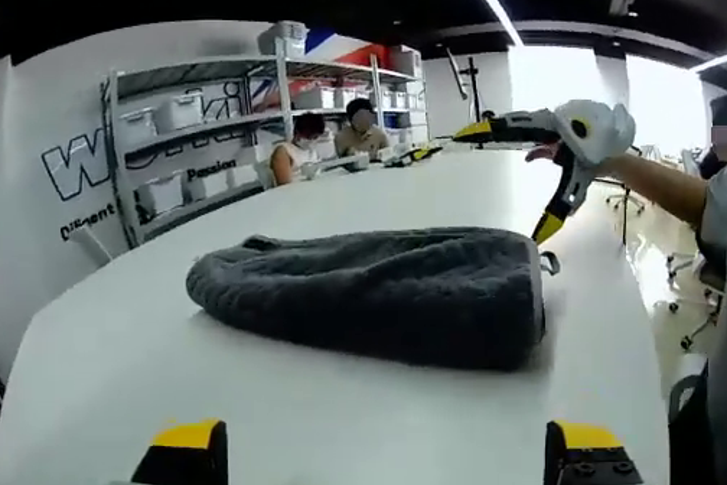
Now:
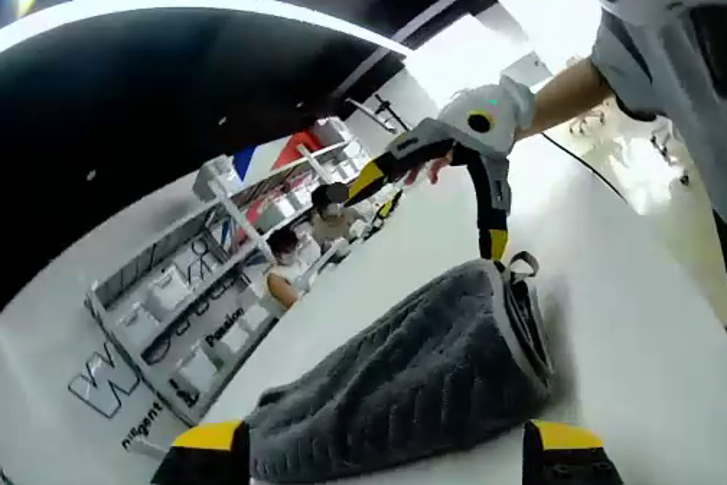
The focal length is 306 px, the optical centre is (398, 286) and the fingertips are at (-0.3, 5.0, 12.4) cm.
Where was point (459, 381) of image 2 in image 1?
[486, 306]
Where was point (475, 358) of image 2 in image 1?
[506, 296]
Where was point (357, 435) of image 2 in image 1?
[365, 306]
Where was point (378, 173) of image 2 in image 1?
[487, 129]
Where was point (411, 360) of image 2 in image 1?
[442, 273]
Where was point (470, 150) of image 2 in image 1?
[569, 151]
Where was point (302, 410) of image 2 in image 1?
[300, 267]
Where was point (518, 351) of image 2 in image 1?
[538, 313]
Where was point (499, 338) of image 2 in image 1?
[530, 293]
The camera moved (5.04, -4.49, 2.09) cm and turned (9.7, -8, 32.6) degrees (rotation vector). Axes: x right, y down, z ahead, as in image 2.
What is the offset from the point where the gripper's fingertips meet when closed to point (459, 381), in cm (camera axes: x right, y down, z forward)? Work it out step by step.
Same point in image 1: (486, 306)
Lens distortion: small
Without the rotation = (486, 306) rotated by (-9.7, 8, -32.6) degrees = (545, 292)
Shift in y = 292 − 381 = -89 px
Pixels from centre = 292 − 286 = 6 px
Depth = (focal length × move down − pixels from centre × move ahead) / shift = (306 × (-4.49) − 6 × 2.09) / (-89) = (-1373.94 − 12.54) / (-89) = -1386.48 / (-89) = 15.6 cm
Right of the camera ≈ 3.2 cm
Down from the camera ≈ 5.1 cm
From the fingertips = (right, down, depth) − fingertips = (3.2, 5.1, 15.6) − (-0.3, 5.0, 12.4) = (3.5, 0.1, 3.2) cm
Between the fingers? no
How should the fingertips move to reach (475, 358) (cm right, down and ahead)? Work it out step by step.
Same point in image 1: (506, 296)
Lens distortion: small
Without the rotation = (506, 296) rotated by (-9.7, 8, -32.6) degrees = (557, 271)
Shift in y = 271 − 358 = -87 px
Pixels from centre = 271 − 286 = -15 px
Depth = (focal length × move down − pixels from centre × move ahead) / shift = (306 × (-4.49) − (-15) × 2.09) / (-87) = (-1373.94 − (-31.35)) / (-87) = -1342.59 / (-87) = 15.4 cm
Right of the camera ≈ 4.0 cm
Down from the camera ≈ 3.8 cm
From the fingertips = (right, down, depth) − fingertips = (4.0, 3.8, 15.4) − (-0.3, 5.0, 12.4) = (4.3, -1.2, 3.0) cm
Between the fingers? no
